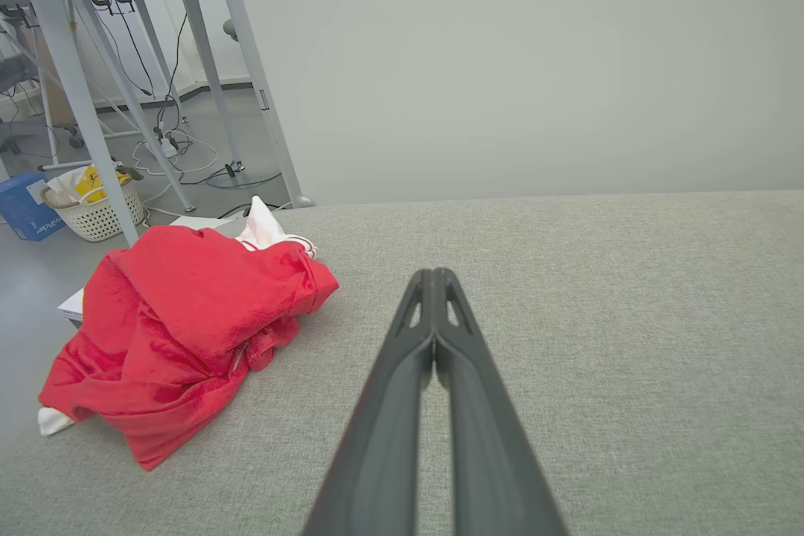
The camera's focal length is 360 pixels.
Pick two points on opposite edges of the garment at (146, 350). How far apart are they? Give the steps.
Physical span ≈ 23.3 cm
Opposite edges: (74, 424), (275, 220)
Span in the image = √((275 − 74)² + (424 − 220)²) = 286 px
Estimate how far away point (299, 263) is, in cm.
27.5
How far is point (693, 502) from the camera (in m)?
0.182
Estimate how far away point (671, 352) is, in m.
0.247
